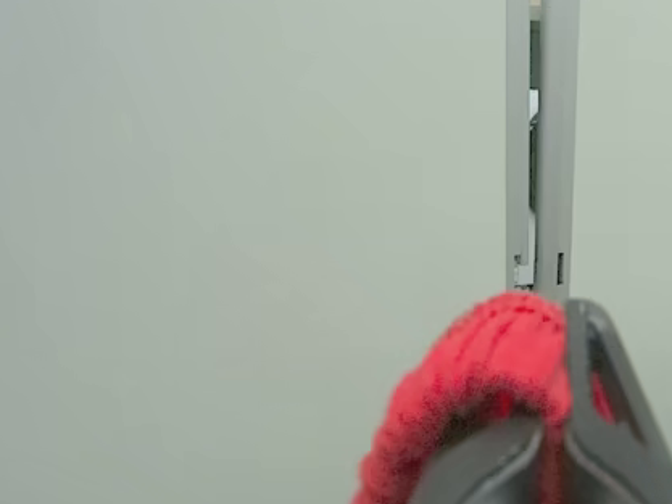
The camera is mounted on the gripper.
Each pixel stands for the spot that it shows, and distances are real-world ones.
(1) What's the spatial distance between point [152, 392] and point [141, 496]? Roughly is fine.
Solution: About 9 cm
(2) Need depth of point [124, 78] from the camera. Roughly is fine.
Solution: About 64 cm
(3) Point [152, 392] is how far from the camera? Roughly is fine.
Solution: About 68 cm
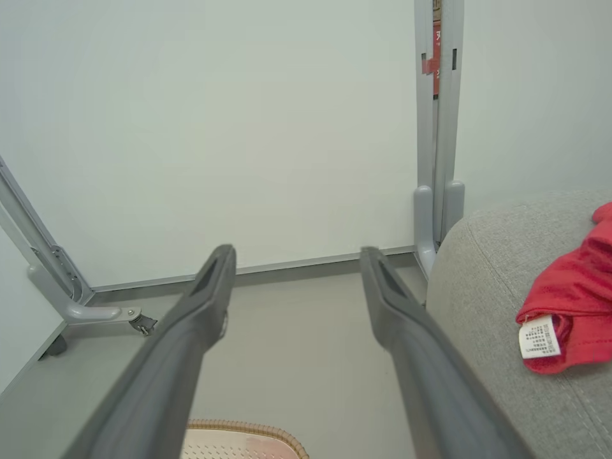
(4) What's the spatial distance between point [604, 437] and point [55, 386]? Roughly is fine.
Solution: About 97 cm
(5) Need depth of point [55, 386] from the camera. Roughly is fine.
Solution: About 69 cm
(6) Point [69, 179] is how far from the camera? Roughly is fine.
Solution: About 71 cm
